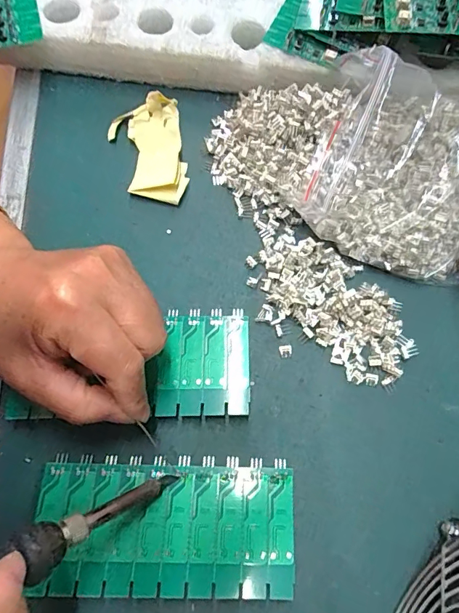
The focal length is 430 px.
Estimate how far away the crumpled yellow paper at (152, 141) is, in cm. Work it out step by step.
Edges: (153, 91), (171, 205)
Physical size: about 8.3 cm
Size in pixels = sqrt((171 - 153)^2 + (205 - 91)^2) = 115 px
Distance = focal length * physical size / size in pixels = 430 * 8.3 / 115 = 31.0 cm
